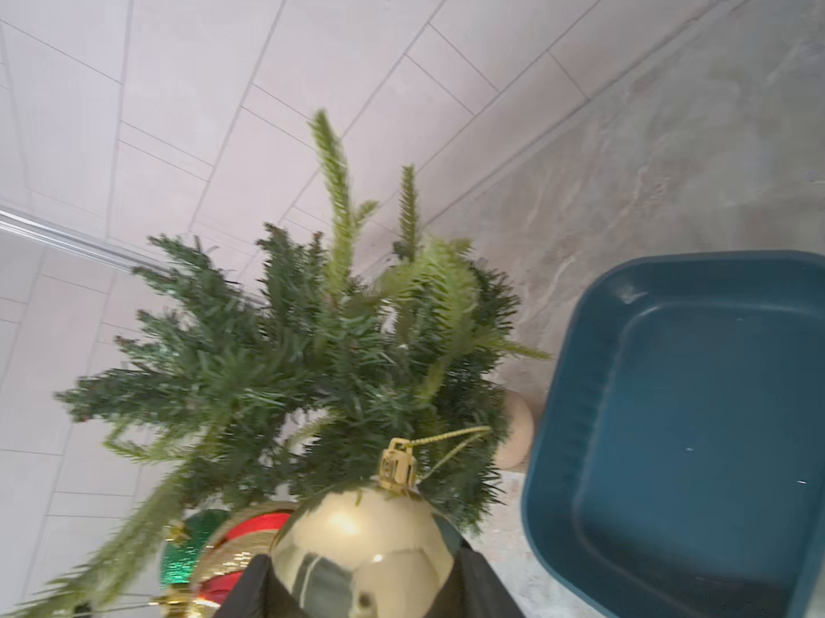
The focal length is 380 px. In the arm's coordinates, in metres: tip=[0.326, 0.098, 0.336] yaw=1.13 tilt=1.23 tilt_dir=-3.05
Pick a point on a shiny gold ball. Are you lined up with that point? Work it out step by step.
Shiny gold ball: at (362, 574)
Where the gripper would land if lowered vertically: (762, 570)
Gap right in the image ≈ 0.018 m, ignoring height (the point only appears left of the landing spot because of the viewpoint)
Gap up in the image ≈ 0.000 m
Image right, in the arm's axes = (cos(yaw), sin(yaw)) = (cos(1.13), sin(1.13)) = (0.427, 0.904)
Image up, in the arm's axes = (-sin(yaw), cos(yaw)) = (-0.904, 0.427)
Move = gap right × image right + gap up × image up = 0.018 × (0.427, 0.904) + 0.000 × (-0.904, 0.427) = (0.008, 0.016) m
Goal = tip + move = (0.326, 0.098) + (0.008, 0.016) = (0.334, 0.114) m
Distance to move = √(0.008² + 0.016²) = 0.018 m
Lined up (within 0.02 m)? 0.018 < 0.02, so yes
